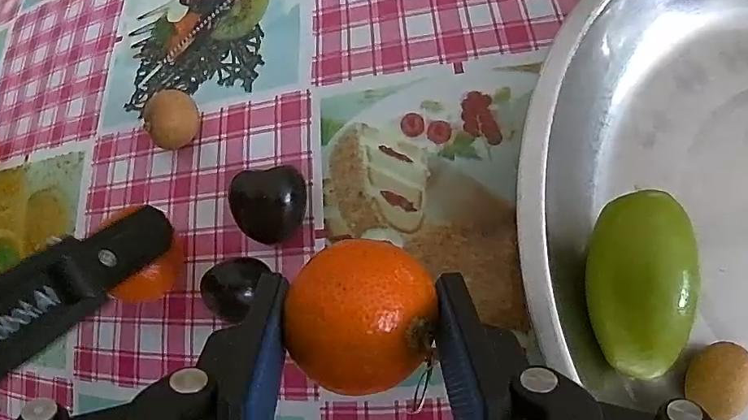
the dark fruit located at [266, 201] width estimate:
27 millimetres
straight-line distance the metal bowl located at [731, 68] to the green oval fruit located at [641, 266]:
102 millimetres
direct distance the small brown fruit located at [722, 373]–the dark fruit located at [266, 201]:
158 millimetres
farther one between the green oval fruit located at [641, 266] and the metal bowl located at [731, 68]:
The metal bowl
